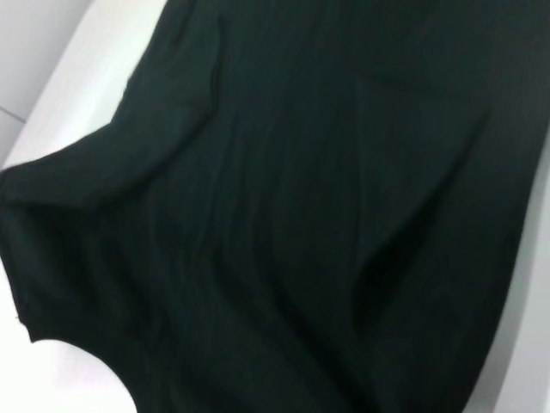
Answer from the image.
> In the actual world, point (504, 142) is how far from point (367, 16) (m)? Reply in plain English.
Roughly 0.145 m.
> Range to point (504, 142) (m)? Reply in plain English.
Looks like 0.243 m.
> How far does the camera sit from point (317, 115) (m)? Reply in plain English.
0.334 m, roughly.
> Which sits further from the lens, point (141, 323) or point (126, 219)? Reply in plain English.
Point (126, 219) is more distant.
